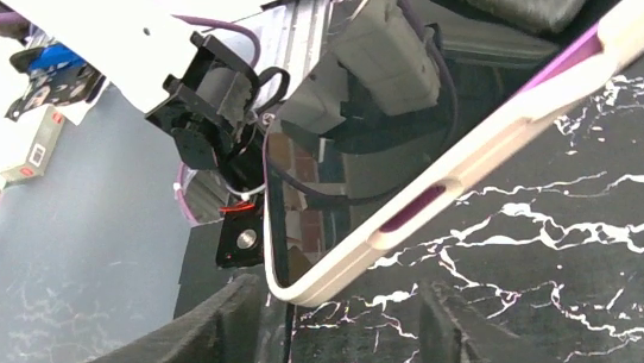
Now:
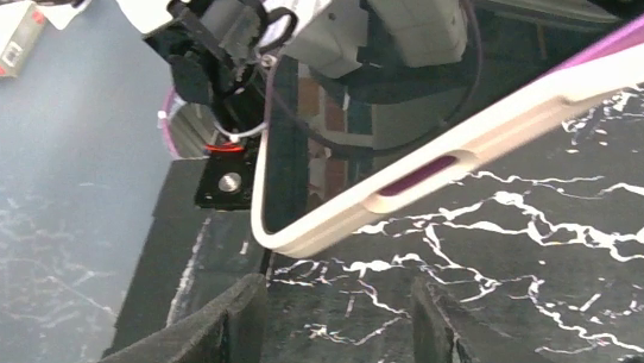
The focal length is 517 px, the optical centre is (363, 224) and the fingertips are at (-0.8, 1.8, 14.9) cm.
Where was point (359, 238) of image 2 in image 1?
[376, 273]
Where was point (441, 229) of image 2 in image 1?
[454, 250]
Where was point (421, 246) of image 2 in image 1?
[437, 271]
